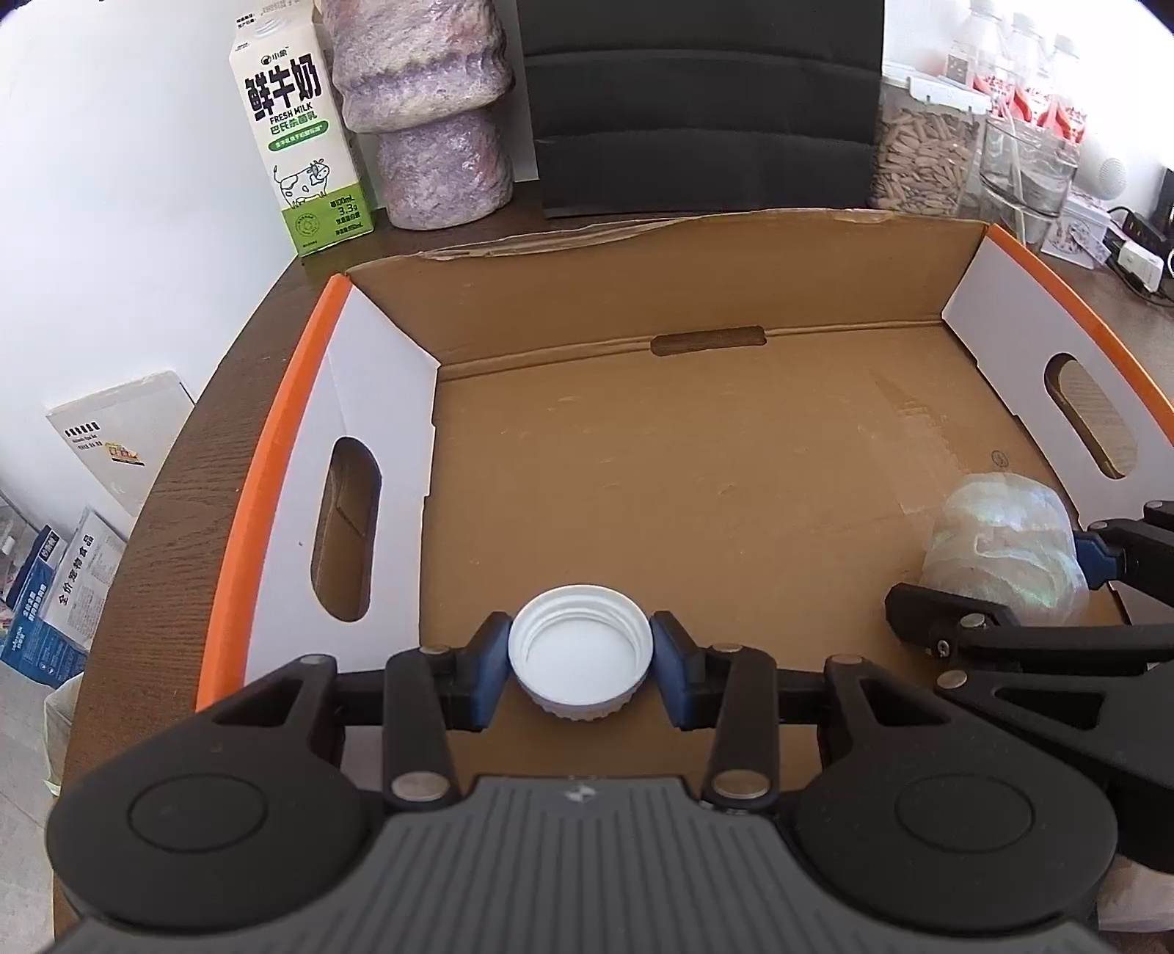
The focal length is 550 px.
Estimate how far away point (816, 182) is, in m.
0.341
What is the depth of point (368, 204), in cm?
39.1
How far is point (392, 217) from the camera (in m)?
0.395
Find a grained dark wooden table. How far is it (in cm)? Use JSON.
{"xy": [219, 411], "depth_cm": 28.1}
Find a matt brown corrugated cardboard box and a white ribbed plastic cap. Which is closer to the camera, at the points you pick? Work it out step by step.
Matt brown corrugated cardboard box: at (697, 470), depth: about 21.4 cm
White ribbed plastic cap: at (580, 657), depth: about 14.2 cm
Depths: 14.2 < 21.4
Closer: white ribbed plastic cap
